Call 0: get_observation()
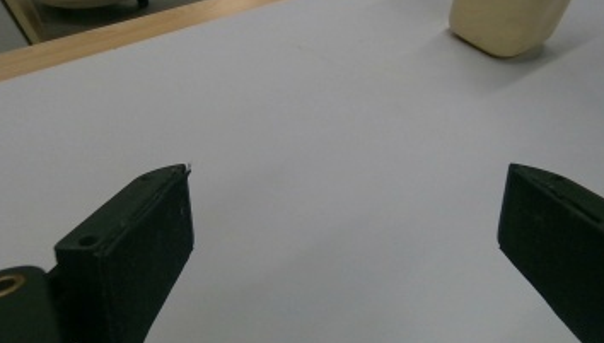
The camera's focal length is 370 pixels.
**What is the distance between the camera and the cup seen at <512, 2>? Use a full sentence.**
Seen from the camera, the cup seen at <512, 2> lies at a depth of 30.2 centimeters.

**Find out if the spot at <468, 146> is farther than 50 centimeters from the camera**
no

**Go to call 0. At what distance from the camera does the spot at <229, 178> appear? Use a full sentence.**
The distance between the lens and the spot at <229, 178> is 25.0 centimeters.

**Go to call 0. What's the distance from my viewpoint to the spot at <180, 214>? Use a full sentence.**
The spot at <180, 214> is at a depth of 9.1 centimeters.

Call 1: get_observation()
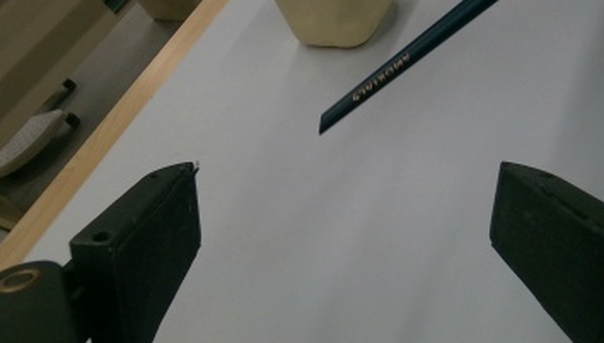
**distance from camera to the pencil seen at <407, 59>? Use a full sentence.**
The pencil seen at <407, 59> is at a depth of 12.1 centimeters.

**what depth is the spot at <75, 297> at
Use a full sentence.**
The camera sees the spot at <75, 297> at a depth of 6.3 centimeters.

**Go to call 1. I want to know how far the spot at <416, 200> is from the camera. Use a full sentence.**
The spot at <416, 200> sits 22.7 centimeters from the camera.

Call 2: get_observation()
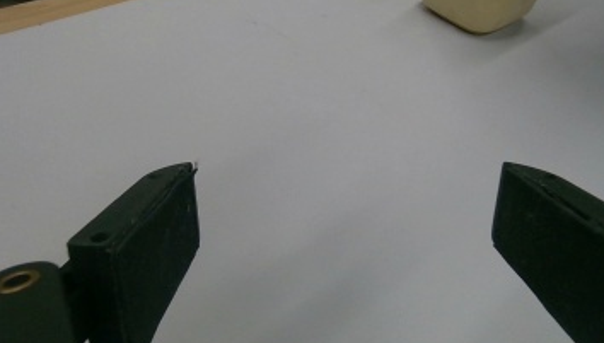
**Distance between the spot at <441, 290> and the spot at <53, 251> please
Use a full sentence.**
The segment joining the spot at <441, 290> and the spot at <53, 251> has a length of 18.8 centimeters.

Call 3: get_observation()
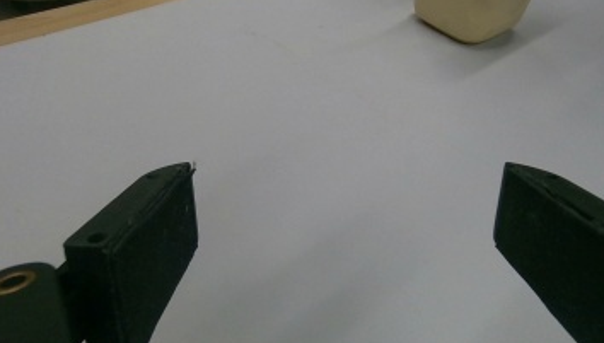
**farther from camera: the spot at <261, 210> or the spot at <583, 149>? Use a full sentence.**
Between the spot at <261, 210> and the spot at <583, 149>, the one lying at greater depth is the spot at <583, 149>.

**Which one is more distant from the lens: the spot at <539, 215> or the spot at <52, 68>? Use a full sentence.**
Between the spot at <539, 215> and the spot at <52, 68>, the one lying at greater depth is the spot at <52, 68>.

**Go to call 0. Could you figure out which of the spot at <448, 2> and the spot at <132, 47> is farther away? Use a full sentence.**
Ranking the spot at <448, 2> and the spot at <132, 47> by depth, the farther comes out as the spot at <448, 2>.

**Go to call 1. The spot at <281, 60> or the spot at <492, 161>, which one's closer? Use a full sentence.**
From the camera's viewpoint, the closer of the spot at <492, 161> and the spot at <281, 60> is the spot at <492, 161>.

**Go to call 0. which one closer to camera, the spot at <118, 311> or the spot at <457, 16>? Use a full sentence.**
Checking the spot at <118, 311> against the spot at <457, 16>, the one with less depth is the spot at <118, 311>.

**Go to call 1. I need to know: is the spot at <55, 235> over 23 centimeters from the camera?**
yes

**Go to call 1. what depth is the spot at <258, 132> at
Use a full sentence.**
The camera sees the spot at <258, 132> at a depth of 31.4 centimeters.

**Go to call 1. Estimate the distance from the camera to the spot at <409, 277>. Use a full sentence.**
The distance from the camera to the spot at <409, 277> is 20.6 centimeters.

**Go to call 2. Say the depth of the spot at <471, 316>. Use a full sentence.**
The camera is separated from the spot at <471, 316> by 16.6 centimeters.

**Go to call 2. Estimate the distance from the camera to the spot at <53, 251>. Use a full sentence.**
In camera coordinates, the spot at <53, 251> has a depth of 18.3 centimeters.

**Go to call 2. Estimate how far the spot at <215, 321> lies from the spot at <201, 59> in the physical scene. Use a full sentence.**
A string stretched from the spot at <201, 59> to the spot at <215, 321> would measure 19.8 centimeters.

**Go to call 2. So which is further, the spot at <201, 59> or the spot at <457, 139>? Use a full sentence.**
Of the spot at <201, 59> and the spot at <457, 139>, the one farther from the camera is the spot at <201, 59>.

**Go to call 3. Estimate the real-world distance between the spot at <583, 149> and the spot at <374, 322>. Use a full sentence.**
The direct distance between the spot at <583, 149> and the spot at <374, 322> works out to 19.2 centimeters.

